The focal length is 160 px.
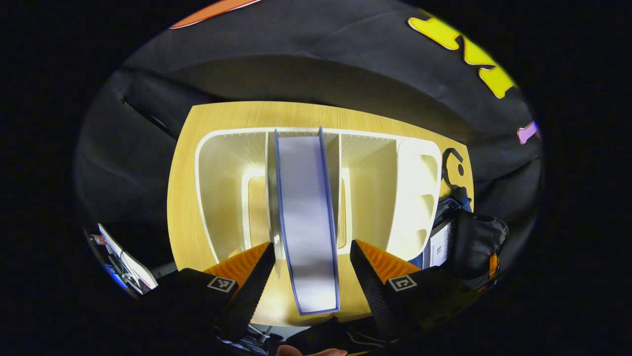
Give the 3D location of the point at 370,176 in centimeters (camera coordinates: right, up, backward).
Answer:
(9.7, 0.6, -26.1)

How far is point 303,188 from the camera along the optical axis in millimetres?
131

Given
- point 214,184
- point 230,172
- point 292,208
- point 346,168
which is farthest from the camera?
point 346,168

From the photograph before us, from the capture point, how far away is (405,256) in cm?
21.5

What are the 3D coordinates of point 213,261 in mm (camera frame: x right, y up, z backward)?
(-254, -230, -274)

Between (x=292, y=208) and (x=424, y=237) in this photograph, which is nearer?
(x=292, y=208)

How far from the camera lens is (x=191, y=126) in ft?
1.040

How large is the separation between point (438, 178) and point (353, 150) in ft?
0.514

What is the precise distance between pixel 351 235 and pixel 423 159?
9.79 inches

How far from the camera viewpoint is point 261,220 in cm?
31.1

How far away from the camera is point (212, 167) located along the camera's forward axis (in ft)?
0.584

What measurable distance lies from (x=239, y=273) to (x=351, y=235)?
0.307m

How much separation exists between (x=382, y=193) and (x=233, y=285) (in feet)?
0.741

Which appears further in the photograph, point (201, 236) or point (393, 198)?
point (201, 236)

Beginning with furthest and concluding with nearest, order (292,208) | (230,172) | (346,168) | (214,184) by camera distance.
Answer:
(346,168), (230,172), (214,184), (292,208)

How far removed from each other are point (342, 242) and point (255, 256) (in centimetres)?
27.4

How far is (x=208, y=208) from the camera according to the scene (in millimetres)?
165

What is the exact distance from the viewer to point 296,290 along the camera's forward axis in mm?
113

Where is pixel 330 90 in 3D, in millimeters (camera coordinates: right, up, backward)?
(34, 236, -308)

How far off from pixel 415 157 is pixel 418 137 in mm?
325

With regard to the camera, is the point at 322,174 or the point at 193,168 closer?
the point at 322,174

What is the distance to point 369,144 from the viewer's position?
0.205 m

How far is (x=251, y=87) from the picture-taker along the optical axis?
29.6cm
